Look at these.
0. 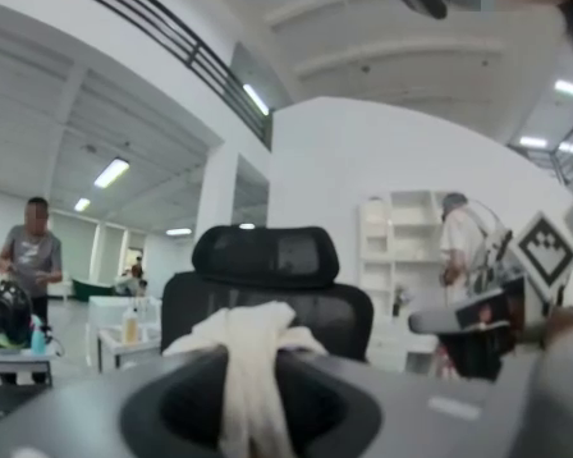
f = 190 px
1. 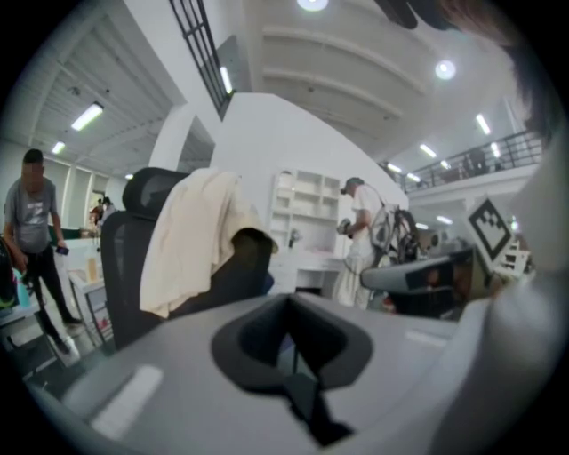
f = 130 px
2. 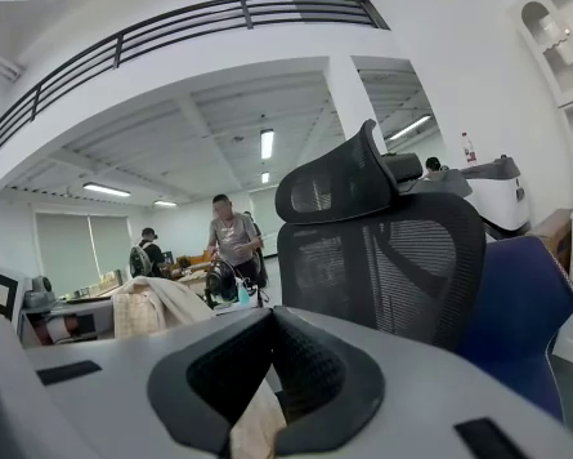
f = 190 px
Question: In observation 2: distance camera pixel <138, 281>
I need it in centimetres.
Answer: 19 cm

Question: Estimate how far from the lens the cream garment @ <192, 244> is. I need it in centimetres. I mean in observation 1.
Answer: 27 cm

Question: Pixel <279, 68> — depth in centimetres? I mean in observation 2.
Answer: 143 cm

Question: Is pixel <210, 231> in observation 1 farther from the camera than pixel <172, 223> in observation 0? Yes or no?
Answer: no

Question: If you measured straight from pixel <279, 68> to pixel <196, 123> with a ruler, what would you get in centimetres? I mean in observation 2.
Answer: 122 cm

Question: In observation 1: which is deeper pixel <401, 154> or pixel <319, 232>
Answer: pixel <401, 154>

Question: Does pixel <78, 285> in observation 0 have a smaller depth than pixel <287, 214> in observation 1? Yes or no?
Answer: no

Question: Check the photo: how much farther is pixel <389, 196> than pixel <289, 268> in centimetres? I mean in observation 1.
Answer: 93 cm

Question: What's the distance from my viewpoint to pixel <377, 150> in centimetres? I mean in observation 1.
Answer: 524 cm

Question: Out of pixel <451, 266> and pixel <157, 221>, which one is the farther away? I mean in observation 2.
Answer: pixel <157, 221>

